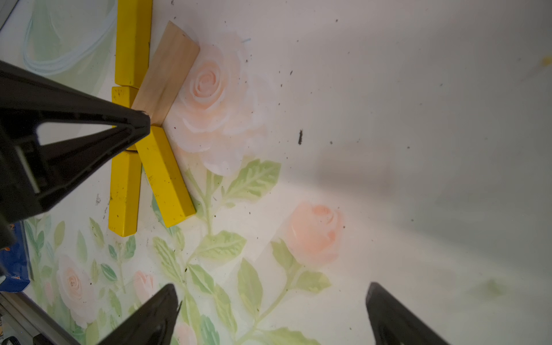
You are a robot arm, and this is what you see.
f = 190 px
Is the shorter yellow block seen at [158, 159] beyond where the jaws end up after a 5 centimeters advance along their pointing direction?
Yes
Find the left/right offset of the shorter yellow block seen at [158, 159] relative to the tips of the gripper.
11.2 centimeters to the left
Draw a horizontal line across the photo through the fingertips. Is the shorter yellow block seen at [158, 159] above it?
Yes
